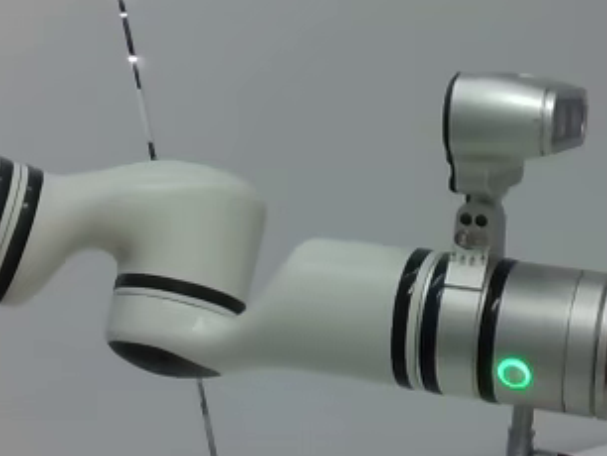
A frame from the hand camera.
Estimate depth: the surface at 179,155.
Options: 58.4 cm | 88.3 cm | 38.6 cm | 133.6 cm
88.3 cm

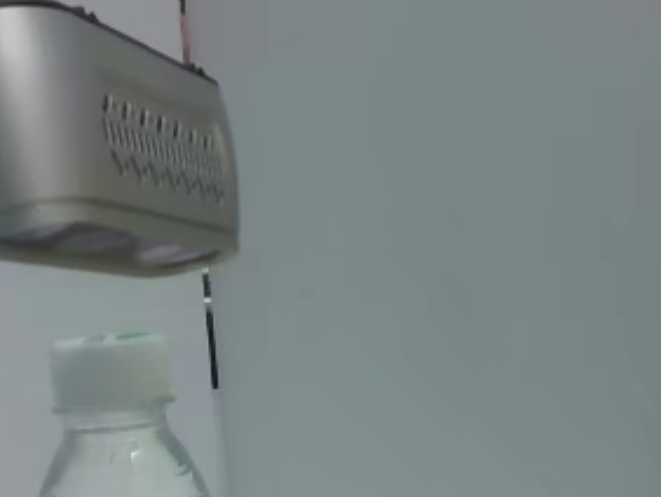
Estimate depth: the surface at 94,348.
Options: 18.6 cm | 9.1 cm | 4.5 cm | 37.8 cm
37.8 cm

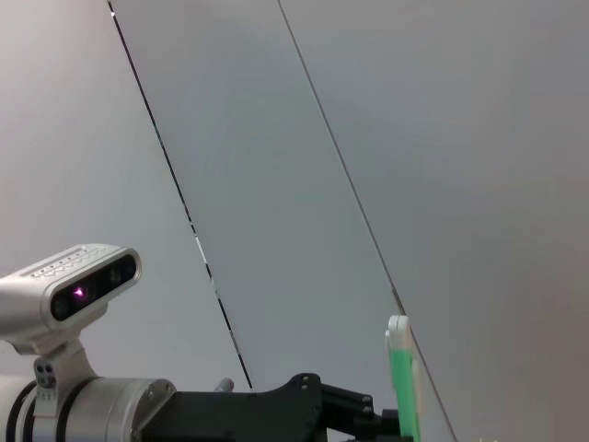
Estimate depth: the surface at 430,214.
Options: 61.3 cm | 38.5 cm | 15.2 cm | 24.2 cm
61.3 cm

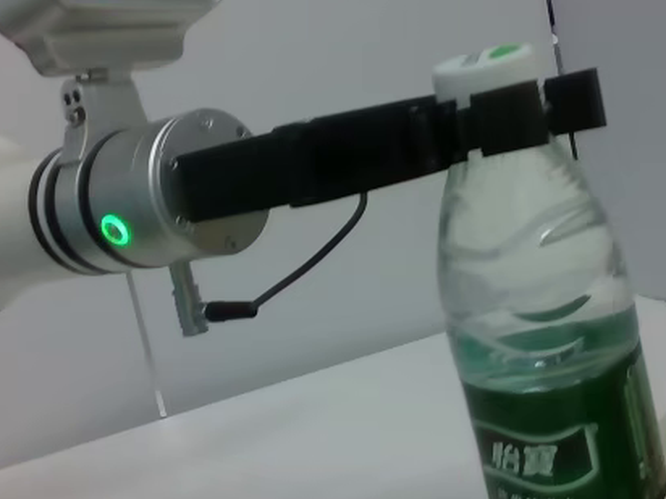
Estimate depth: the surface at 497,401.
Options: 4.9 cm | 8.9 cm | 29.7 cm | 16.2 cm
29.7 cm

